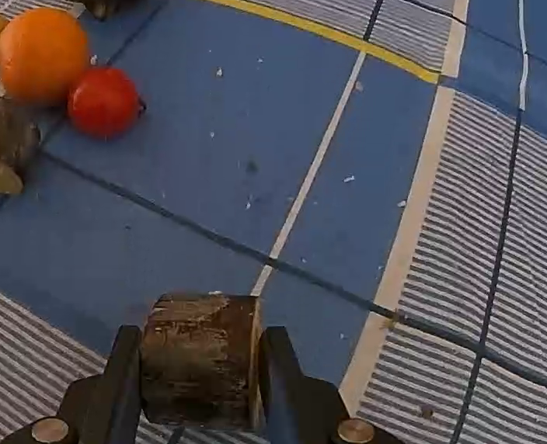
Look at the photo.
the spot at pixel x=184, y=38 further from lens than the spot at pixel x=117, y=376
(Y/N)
Y

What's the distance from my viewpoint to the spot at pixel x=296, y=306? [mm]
151mm

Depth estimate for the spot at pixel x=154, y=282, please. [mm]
149mm

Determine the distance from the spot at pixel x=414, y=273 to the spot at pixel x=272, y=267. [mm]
49mm

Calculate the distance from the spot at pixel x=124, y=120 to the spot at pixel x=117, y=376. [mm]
100mm

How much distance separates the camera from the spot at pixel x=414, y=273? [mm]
159mm

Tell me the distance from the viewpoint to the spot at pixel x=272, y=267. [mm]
156mm

